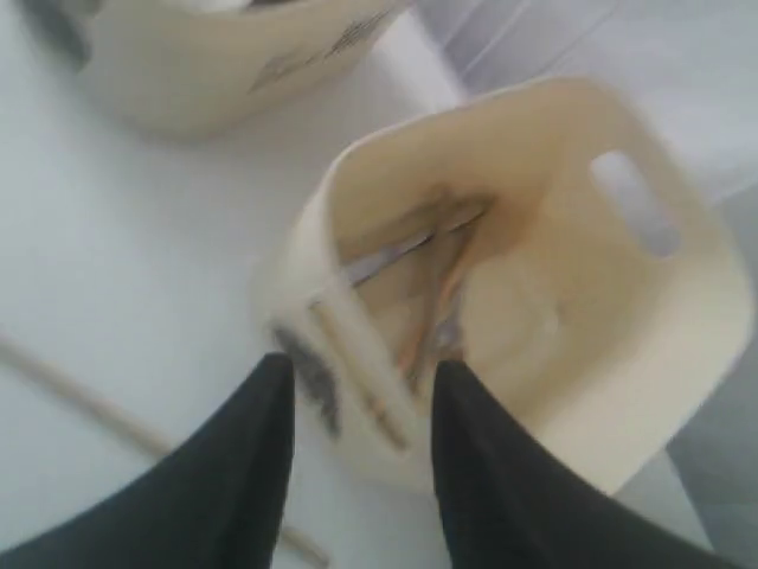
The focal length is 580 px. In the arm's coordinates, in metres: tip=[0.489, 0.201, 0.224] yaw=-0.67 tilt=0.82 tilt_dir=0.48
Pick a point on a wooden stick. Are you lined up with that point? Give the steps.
Wooden stick: pixel (425, 311)
Spot straight below the gripper: (199, 459)
Offset right in the image ≈ 0.134 m
Offset up in the image ≈ 0.097 m
Image right, in the arm's axes = (cos(yaw), sin(yaw)) = (cos(-0.67), sin(-0.67)) = (0.784, -0.621)
Image up, in the arm's axes = (-sin(yaw), cos(yaw)) = (0.621, 0.784)
Move = offset right × image right + offset up × image up = 0.134 × (0.784, -0.621) + 0.097 × (0.621, 0.784) = (0.165, -0.007) m
Target = tip + move = (0.489, 0.201) + (0.165, -0.007) = (0.654, 0.194) m
Distance to move = √(0.165² + (-0.007)²) = 0.165 m
Lined up (within 0.02 m)? 0.165 ≥ 0.02, so no
